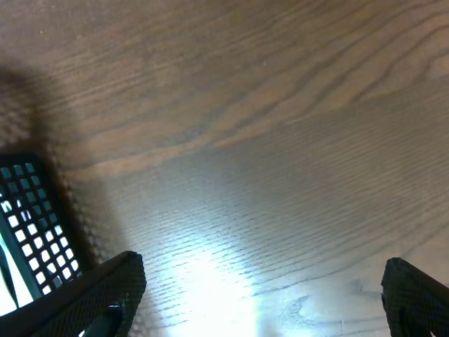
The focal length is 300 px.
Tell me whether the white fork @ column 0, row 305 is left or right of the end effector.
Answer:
left
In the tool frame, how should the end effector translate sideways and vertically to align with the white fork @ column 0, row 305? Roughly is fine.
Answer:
left: 26cm and down: 18cm
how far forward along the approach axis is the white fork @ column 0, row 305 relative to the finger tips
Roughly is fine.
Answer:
14cm
